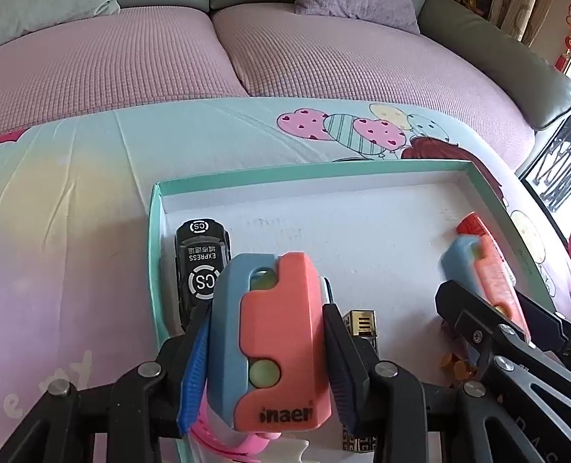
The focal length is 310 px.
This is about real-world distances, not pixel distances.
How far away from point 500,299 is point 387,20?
83.8 centimetres

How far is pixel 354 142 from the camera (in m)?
0.289

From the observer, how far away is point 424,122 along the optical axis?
35.5 centimetres

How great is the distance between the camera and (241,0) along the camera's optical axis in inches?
25.95

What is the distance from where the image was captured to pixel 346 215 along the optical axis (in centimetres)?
22.8

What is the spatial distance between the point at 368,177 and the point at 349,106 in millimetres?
149

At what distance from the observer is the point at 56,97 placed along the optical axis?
28.2 centimetres

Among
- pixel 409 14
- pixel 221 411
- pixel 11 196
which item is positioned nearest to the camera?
pixel 221 411

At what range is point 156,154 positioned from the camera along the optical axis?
23.5 centimetres

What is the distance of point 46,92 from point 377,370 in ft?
1.499

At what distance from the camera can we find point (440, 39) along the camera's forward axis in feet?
2.558

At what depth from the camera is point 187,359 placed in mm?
82

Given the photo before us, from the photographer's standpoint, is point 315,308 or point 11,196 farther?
point 11,196

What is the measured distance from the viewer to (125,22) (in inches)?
17.59

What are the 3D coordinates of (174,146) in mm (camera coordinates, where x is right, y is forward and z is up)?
(-95, 245, 73)

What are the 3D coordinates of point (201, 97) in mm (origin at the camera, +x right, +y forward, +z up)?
(-103, 347, 167)

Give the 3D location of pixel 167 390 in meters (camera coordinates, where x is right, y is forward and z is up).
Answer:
(-0.031, 0.071, -0.043)

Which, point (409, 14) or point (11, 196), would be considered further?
point (409, 14)

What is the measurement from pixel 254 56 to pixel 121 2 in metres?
0.454

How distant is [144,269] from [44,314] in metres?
0.076

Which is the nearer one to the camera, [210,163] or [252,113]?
[210,163]

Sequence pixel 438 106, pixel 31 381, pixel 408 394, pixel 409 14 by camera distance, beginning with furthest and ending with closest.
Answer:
pixel 409 14 > pixel 438 106 > pixel 31 381 > pixel 408 394
